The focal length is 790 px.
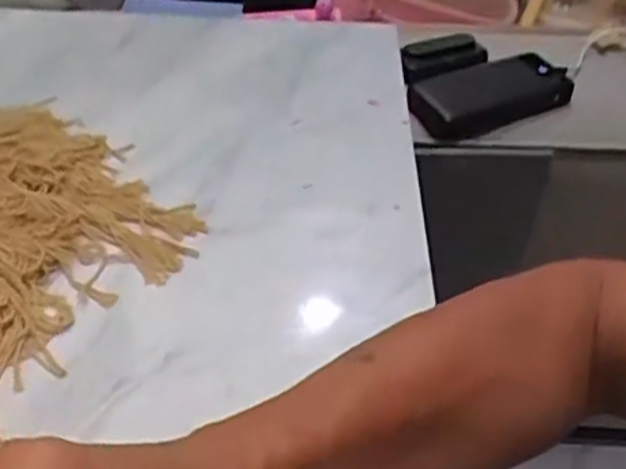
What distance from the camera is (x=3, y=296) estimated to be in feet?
1.48

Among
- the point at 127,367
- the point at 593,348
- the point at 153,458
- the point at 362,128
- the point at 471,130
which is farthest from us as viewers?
the point at 471,130

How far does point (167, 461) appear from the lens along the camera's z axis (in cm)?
26.1

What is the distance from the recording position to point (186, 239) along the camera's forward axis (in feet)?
1.68

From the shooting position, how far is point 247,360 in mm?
458

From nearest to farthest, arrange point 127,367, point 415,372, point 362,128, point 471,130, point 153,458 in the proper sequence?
point 153,458, point 415,372, point 127,367, point 362,128, point 471,130

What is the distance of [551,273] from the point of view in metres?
0.39

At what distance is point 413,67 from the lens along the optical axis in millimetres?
797

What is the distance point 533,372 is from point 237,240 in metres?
0.23

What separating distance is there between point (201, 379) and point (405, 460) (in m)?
0.14

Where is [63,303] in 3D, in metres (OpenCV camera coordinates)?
(-0.147, 0.041, 0.467)

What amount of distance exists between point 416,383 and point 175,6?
95.6 centimetres

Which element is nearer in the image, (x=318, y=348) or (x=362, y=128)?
(x=318, y=348)

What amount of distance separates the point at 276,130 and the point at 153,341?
23.8cm

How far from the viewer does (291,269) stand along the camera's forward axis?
0.52 m

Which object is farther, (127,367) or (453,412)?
(127,367)

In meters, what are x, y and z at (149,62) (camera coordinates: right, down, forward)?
(-0.141, -0.149, 0.682)

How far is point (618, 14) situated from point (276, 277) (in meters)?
0.80

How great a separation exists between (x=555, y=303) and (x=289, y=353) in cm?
16.5

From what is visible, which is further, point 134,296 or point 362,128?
point 362,128

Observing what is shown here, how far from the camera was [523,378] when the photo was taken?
0.37 metres

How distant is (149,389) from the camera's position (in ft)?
1.40

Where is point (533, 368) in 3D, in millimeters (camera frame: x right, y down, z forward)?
(102, 62, 368)
